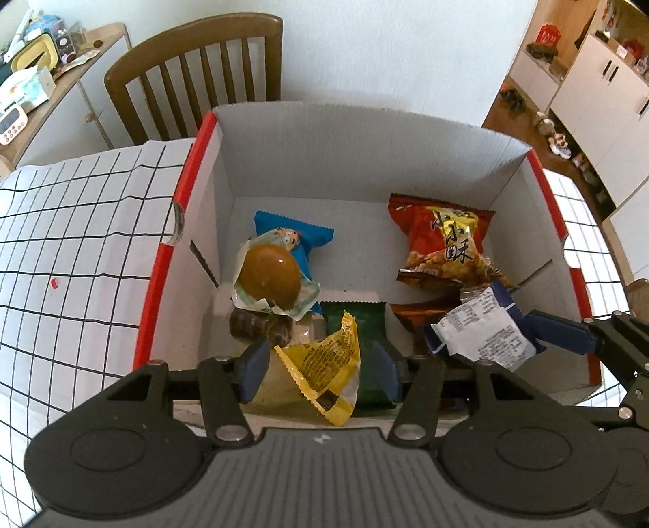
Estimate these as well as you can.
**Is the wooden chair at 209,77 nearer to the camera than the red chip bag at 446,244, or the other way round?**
the red chip bag

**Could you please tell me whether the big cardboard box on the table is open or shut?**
It is open.

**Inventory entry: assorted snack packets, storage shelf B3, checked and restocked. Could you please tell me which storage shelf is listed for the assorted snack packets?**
The assorted snack packets are listed on storage shelf B3.

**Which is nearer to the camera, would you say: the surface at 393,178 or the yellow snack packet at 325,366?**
the yellow snack packet at 325,366

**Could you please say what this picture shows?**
A robot gripper is positioned over an open cardboard box holding several packaged snacks, on a table with a wooden chair behind it.

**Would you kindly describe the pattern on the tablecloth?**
The tablecloth is white with a grid of dark lines.

